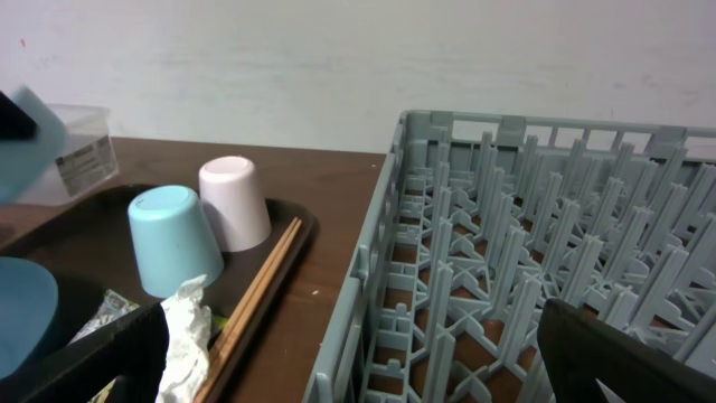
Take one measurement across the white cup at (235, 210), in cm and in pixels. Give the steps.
True size: about 9.9 cm
Edges: (221, 158), (246, 249)
Apparent size = sqrt((246 - 221)^2 + (249 - 158)^2) = 94 px
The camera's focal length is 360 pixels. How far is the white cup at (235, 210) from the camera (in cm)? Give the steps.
Distance from the camera = focal length * true size / apparent size = 360 * 9.9 / 94 = 37.9 cm
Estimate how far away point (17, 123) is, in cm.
27.4
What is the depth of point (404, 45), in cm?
53.5
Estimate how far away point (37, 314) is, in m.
0.278
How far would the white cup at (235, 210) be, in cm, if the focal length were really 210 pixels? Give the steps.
Distance from the camera = focal length * true size / apparent size = 210 * 9.9 / 94 = 22.1 cm
